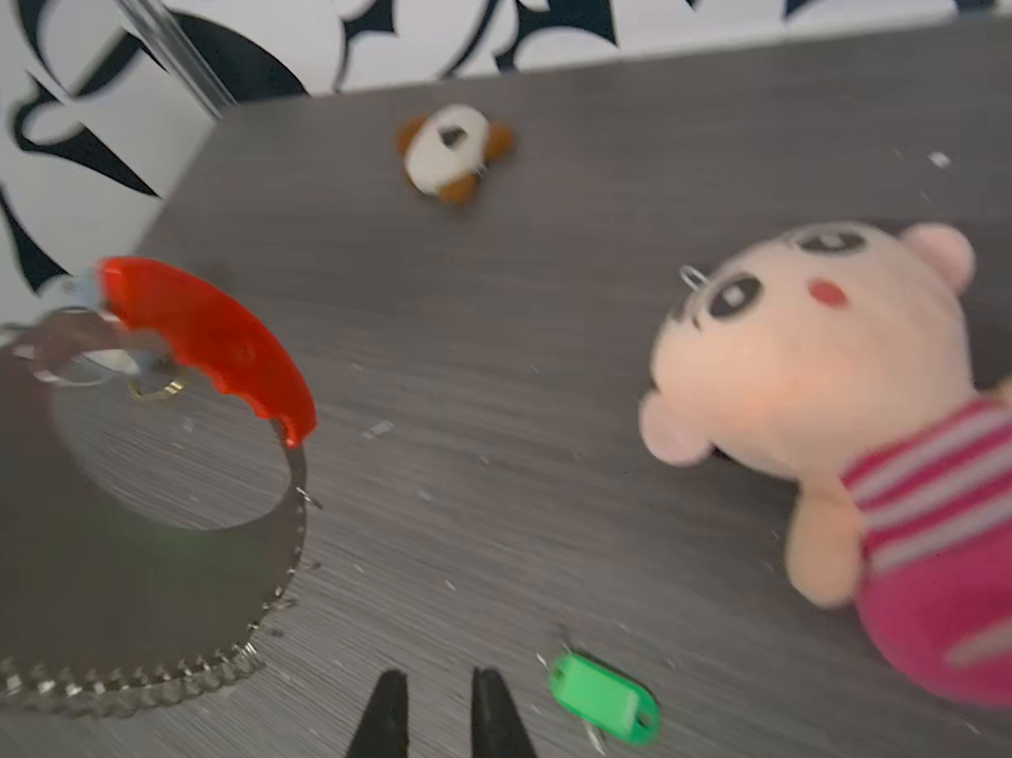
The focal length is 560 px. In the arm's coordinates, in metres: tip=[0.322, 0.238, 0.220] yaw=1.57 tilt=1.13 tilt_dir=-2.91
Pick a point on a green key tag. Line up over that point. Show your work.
Green key tag: pixel (591, 688)
Where the gripper would land: (639, 755)
Error right in the image ≈ -0.016 m
Error up in the image ≈ 0.025 m
Image right, in the arm's axes = (cos(yaw), sin(yaw)) = (cos(1.57), sin(1.57)) = (0.001, 1.000)
Image up, in the arm's axes = (-sin(yaw), cos(yaw)) = (-1.000, 0.001)
Move = error right * image right + error up * image up = -0.016 * (0.001, 1.000) + 0.025 * (-1.000, 0.001) = (-0.025, -0.016) m
New position = tip + move = (0.322, 0.238) + (-0.025, -0.016) = (0.297, 0.222) m
Length of the move = sqrt((-0.025)^2 + (-0.016)^2) = 0.030 m
Already lined up (within 0.02 m)? 0.030 >= 0.02, so no
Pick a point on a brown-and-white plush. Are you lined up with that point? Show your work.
Brown-and-white plush: pixel (451, 143)
Where the gripper would land: (639, 755)
Error right in the image ≈ -0.059 m
Error up in the image ≈ 0.384 m
Image right, in the arm's axes = (cos(yaw), sin(yaw)) = (cos(1.57), sin(1.57)) = (0.001, 1.000)
Image up, in the arm's axes = (-sin(yaw), cos(yaw)) = (-1.000, 0.001)
Move = error right * image right + error up * image up = -0.059 * (0.001, 1.000) + 0.384 * (-1.000, 0.001) = (-0.384, -0.059) m
New position = tip + move = (0.322, 0.238) + (-0.384, -0.059) = (-0.062, 0.179) m
Length of the move = sqrt((-0.384)^2 + (-0.059)^2) = 0.389 m
Lined up (within 0.02 m)? 0.389 >= 0.02, so no
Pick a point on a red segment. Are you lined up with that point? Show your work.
Red segment: pixel (166, 300)
Where the gripper would land: (639, 755)
Error right in the image ≈ -0.084 m
Error up in the image ≈ 0.104 m
Image right, in the arm's axes = (cos(yaw), sin(yaw)) = (cos(1.57), sin(1.57)) = (0.001, 1.000)
Image up, in the arm's axes = (-sin(yaw), cos(yaw)) = (-1.000, 0.001)
Move = error right * image right + error up * image up = -0.084 * (0.001, 1.000) + 0.104 * (-1.000, 0.001) = (-0.104, -0.084) m
New position = tip + move = (0.322, 0.238) + (-0.104, -0.084) = (0.218, 0.154) m
Length of the move = sqrt((-0.104)^2 + (-0.084)^2) = 0.134 m
Lined up (within 0.02 m)? 0.134 >= 0.02, so no
